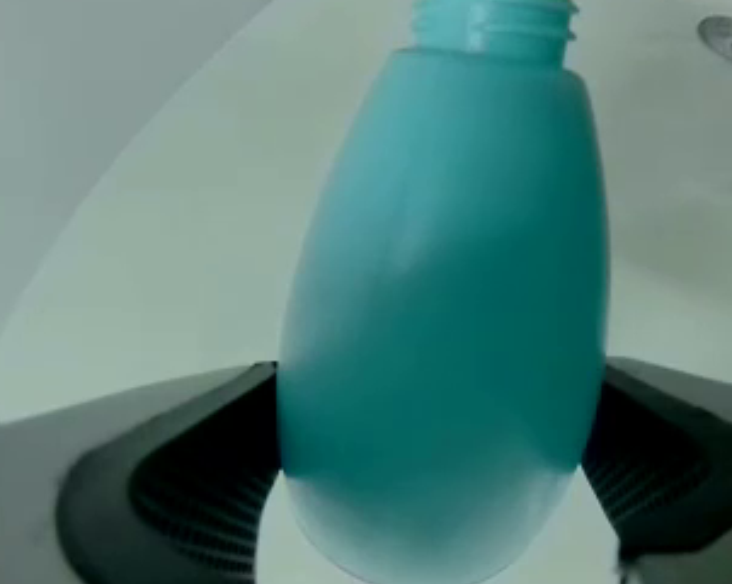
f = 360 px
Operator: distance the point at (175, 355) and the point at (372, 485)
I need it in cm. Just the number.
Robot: 23.9
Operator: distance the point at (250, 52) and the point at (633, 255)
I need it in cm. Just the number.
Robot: 41.3
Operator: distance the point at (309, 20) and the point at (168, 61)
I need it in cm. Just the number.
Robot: 79.3
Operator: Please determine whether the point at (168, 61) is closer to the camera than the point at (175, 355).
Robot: No.
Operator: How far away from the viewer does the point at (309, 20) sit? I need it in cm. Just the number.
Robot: 32.6
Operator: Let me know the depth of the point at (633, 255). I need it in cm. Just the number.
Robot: 17.2
